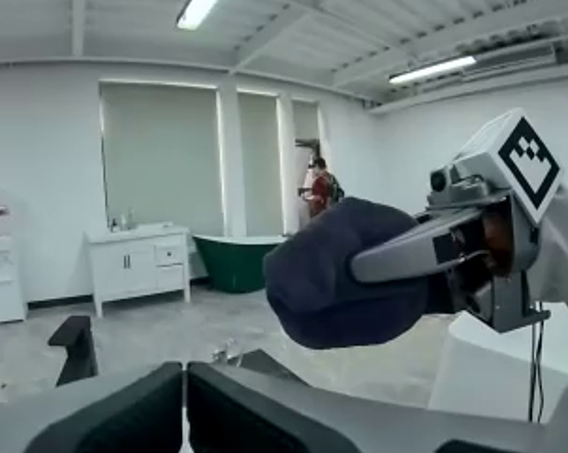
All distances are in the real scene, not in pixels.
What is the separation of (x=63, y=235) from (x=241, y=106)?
2.74 meters

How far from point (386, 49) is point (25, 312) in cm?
506.1

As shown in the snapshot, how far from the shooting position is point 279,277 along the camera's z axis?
0.21 metres

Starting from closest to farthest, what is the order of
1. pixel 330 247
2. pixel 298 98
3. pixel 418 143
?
1. pixel 330 247
2. pixel 298 98
3. pixel 418 143

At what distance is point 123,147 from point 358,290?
3121 mm

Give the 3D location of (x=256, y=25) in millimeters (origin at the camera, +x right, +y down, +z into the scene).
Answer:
(-145, -2040, 2586)

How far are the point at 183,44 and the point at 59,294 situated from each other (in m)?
3.04

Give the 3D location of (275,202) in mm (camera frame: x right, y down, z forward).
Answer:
(-109, -339, 4022)

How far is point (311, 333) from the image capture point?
0.724 feet

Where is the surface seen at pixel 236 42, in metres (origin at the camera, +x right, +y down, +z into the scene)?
(-0.408, -2.062, 2.855)

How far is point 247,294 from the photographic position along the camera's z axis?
3033mm

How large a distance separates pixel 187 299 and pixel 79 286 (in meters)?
1.16

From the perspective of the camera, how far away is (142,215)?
2.83 meters

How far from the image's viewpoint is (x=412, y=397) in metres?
1.51

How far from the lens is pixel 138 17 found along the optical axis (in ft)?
6.45

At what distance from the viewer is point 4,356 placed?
4.067ft

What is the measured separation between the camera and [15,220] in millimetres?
1893

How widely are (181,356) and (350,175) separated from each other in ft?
12.84

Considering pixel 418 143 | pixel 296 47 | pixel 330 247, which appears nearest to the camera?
pixel 330 247

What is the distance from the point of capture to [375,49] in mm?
3438

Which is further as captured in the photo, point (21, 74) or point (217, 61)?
point (217, 61)

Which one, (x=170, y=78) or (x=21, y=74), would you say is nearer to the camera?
(x=21, y=74)

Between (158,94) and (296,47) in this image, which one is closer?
(158,94)
